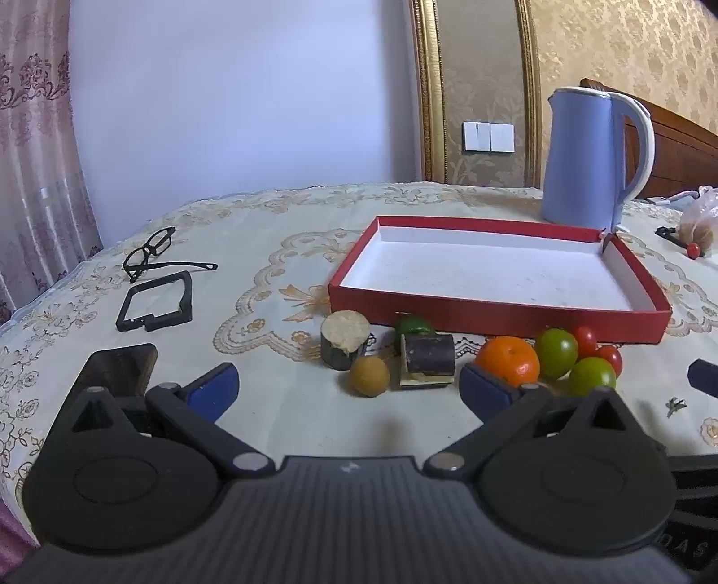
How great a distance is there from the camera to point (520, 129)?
879 mm

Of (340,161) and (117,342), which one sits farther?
(340,161)

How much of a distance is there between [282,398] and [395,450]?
84 millimetres

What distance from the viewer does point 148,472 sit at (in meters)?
0.05

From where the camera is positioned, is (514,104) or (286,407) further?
(514,104)

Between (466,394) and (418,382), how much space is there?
3.23 inches

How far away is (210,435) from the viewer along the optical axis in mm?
68

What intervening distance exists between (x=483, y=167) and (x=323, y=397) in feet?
3.11

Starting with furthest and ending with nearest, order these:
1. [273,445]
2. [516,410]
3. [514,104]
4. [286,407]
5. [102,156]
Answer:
[102,156], [514,104], [286,407], [273,445], [516,410]

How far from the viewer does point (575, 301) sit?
0.28 meters

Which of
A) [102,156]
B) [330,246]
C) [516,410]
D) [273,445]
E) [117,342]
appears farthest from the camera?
[102,156]

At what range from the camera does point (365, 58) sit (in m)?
0.86

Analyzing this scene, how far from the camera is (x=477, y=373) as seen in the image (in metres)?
0.12

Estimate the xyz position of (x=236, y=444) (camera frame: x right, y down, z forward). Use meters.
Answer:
(-0.026, 0.036, 0.068)

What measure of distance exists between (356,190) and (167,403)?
2.243 ft

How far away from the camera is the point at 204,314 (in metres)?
0.32

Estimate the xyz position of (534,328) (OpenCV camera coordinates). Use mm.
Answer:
(145, 34, 234)

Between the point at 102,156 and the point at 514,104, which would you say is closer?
the point at 514,104

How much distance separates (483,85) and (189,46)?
93.8 centimetres

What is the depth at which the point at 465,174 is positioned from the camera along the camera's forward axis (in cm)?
94.8

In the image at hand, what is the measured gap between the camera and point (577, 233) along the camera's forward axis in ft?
1.17

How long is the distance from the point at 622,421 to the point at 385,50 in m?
1.09

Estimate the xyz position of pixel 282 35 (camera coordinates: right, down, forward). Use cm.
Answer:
(-20.9, -76.7, 80.5)
